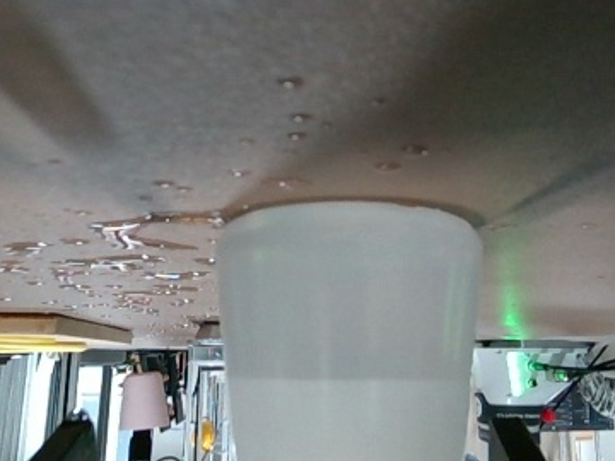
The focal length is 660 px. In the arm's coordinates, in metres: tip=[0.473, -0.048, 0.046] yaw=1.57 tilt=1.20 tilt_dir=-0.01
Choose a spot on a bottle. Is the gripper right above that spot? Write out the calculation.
Bottle: pixel (344, 388)
Going straight down, the gripper lands at: (301, 224)
Offset right in the image ~ 0.012 m
Offset up in the image ~ 0.020 m (measured parallel to the ground, though from here the point appears below the landing spot)
Image right, in the arm's axes = (cos(yaw), sin(yaw)) = (cos(1.57), sin(1.57)) = (0.001, 1.000)
Image up, in the arm's axes = (-sin(yaw), cos(yaw)) = (-1.000, 0.001)
Move = offset right * image right + offset up * image up = 0.012 * (0.001, 1.000) + 0.020 * (-1.000, 0.001) = (-0.020, 0.012) m
New position = tip + move = (0.473, -0.048) + (-0.020, 0.012) = (0.453, -0.036) m
Length of the move = sqrt((-0.020)**2 + 0.012**2) = 0.023 m
Lined up (within 0.02 m)? 0.023 >= 0.02, so no
